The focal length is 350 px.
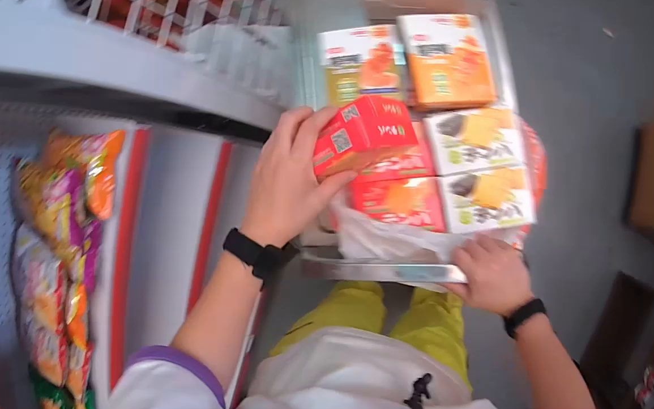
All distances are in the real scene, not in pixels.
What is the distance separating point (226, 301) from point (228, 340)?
4.1 centimetres

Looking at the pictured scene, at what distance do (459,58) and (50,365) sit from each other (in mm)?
906

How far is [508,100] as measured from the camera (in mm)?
543

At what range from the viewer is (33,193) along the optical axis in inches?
16.43

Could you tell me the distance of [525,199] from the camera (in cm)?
48.7

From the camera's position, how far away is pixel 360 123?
0.29m

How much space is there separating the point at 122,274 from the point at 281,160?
0.44m

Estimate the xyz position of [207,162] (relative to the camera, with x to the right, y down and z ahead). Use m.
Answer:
(-0.304, -0.115, 0.863)

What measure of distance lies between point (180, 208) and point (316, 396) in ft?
2.28

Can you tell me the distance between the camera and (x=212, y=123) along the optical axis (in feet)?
4.92

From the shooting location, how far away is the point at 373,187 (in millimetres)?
574

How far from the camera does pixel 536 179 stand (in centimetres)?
50.2

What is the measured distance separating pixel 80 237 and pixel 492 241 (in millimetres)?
630

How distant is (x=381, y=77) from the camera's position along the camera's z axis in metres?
0.52

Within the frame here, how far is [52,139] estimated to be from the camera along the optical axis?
52.0 cm

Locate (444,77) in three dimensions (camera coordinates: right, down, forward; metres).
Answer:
(0.178, -0.193, 0.478)

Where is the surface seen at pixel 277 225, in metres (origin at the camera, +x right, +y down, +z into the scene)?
(-0.048, 0.021, 0.336)
